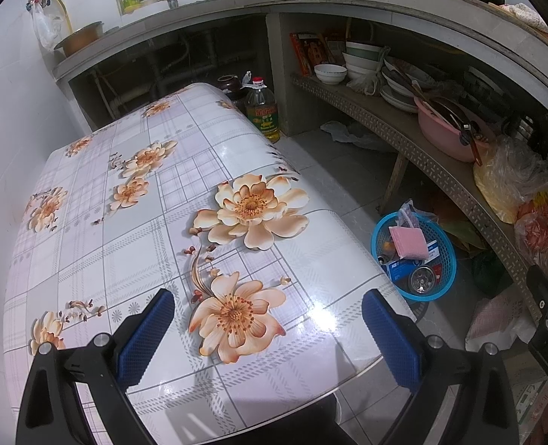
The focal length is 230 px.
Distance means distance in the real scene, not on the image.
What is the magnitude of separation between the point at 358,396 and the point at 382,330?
0.61m

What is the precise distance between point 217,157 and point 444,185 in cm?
52.5

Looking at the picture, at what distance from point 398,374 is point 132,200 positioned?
1.145 feet

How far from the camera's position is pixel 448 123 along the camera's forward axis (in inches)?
15.64

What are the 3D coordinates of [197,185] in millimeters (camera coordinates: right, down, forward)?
(-100, -49, 293)

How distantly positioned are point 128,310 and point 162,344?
0.06m

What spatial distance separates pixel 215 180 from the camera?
296 mm

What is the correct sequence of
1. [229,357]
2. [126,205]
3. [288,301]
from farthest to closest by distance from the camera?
[126,205] → [288,301] → [229,357]

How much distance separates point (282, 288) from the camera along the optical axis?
200 mm

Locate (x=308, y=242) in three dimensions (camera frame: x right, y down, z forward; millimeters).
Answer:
(34, 20, 227)

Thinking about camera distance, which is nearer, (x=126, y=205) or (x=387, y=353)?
(x=387, y=353)

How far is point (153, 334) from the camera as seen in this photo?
79mm

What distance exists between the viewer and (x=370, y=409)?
1.454ft

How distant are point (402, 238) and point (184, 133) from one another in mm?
514

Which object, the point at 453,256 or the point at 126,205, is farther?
the point at 453,256

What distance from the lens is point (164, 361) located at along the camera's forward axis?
16.3 centimetres

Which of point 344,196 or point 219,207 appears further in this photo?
point 344,196

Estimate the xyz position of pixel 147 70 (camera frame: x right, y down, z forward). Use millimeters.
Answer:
(-731, -905, 1006)

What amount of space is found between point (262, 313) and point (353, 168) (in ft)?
2.99

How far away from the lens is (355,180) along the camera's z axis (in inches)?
36.21

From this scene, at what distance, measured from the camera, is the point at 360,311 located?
0.18 metres

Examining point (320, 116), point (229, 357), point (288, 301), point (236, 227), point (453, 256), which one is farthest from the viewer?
point (320, 116)

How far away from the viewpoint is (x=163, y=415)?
130 millimetres
